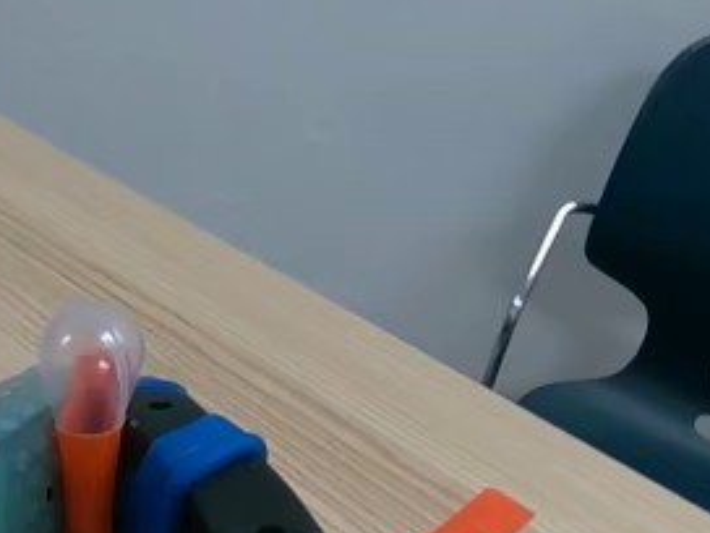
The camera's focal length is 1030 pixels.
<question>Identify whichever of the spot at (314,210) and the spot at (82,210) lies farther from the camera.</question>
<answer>spot at (314,210)</answer>
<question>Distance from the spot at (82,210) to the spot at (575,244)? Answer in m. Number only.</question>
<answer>0.619</answer>
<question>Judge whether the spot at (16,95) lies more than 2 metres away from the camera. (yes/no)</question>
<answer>No.</answer>
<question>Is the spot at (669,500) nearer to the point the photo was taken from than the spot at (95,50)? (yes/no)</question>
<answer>Yes.</answer>
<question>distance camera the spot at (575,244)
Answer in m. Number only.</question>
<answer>1.031</answer>
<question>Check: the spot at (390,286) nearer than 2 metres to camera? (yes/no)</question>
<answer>Yes.</answer>
